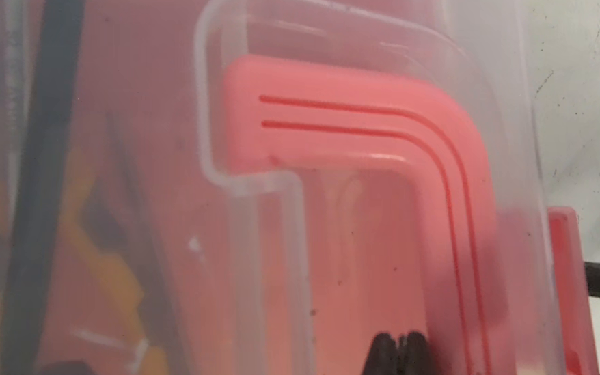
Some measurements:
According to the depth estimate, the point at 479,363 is 0.10 m from the camera.
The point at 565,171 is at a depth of 0.28 m.
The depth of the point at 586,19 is 0.29 m.
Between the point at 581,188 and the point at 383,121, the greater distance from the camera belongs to the point at 581,188.
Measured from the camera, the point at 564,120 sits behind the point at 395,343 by 0.18 m.
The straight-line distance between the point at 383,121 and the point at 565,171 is 0.25 m.
